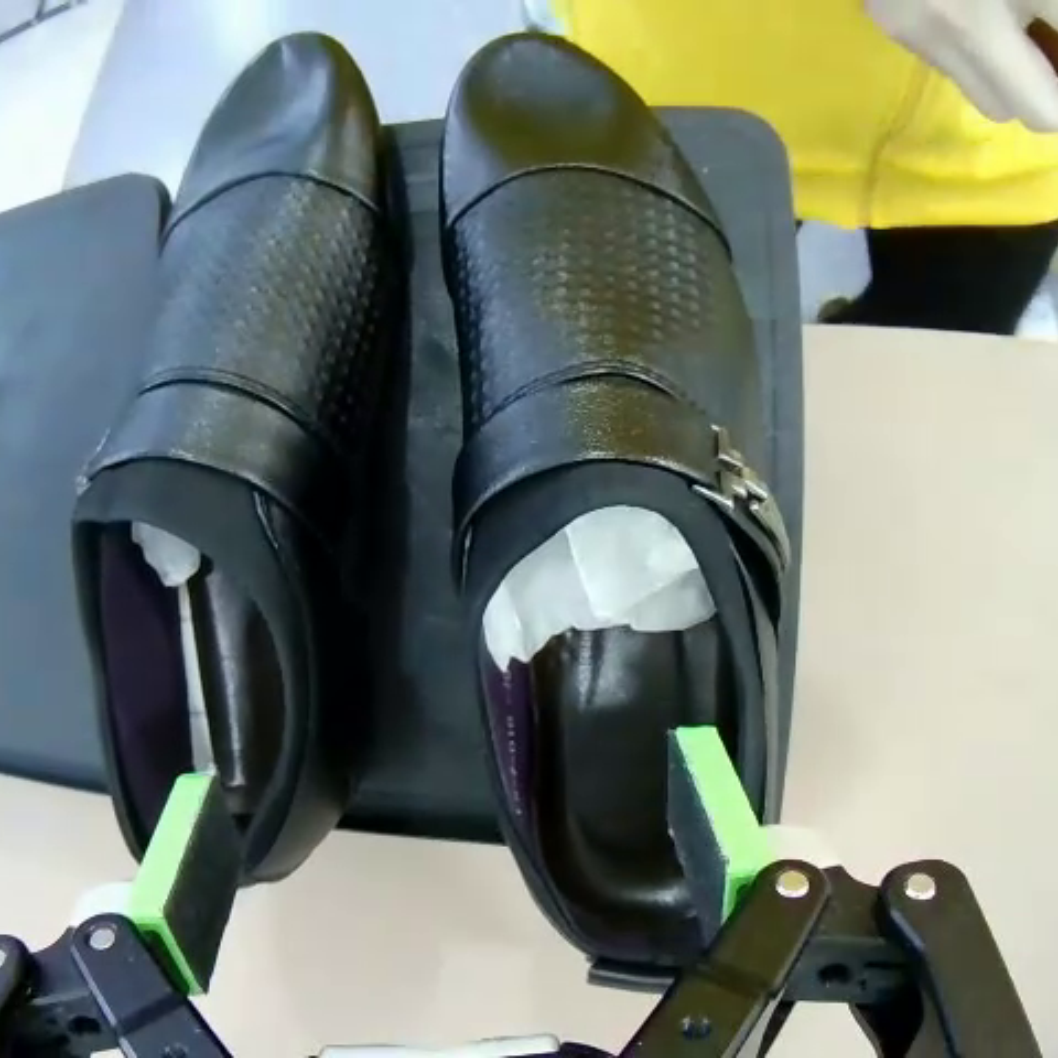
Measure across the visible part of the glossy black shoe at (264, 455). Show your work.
Actual span ≈ 7.2 cm
Opposite edges: (102, 445), (362, 461)
Span in the image = √((362 − 102)² + (461 − 445)²) = 260 px
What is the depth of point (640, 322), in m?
0.179
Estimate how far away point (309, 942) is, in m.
0.341
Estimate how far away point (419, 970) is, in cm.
32.7
